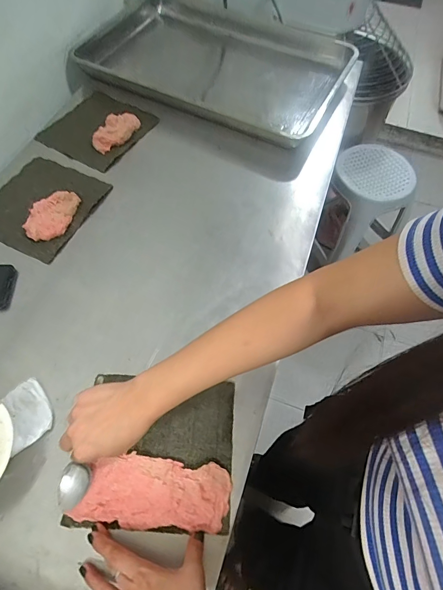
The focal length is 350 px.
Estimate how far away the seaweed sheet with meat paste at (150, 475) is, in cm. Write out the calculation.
Edge pixels: (62, 517), (228, 517)
Real span ≈ 21.2 cm
Span in pixels = 228 - 62 = 166 px
Depth = focal length * real span / span in pixels = 350 * 21.2 / 166 = 44.7 cm
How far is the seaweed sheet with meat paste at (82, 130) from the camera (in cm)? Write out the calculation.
Edge pixels: (35, 139), (158, 119)
Real span ≈ 26.3 cm
Span in pixels = sqrt((158 - 35)^2 + (139 - 119)^2) = 125 px
Depth = focal length * real span / span in pixels = 350 * 26.3 / 125 = 73.6 cm
